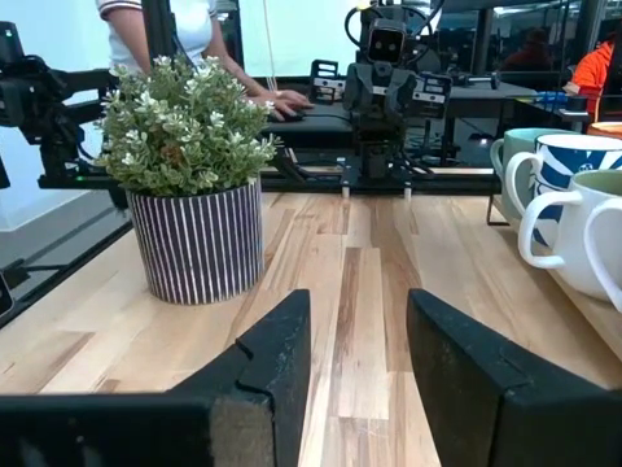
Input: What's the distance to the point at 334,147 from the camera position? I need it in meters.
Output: 1.059 meters.
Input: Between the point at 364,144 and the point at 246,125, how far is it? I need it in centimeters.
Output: 36.1 centimeters.
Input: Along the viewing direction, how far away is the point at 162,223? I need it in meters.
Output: 0.395 meters.
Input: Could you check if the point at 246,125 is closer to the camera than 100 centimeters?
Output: Yes.
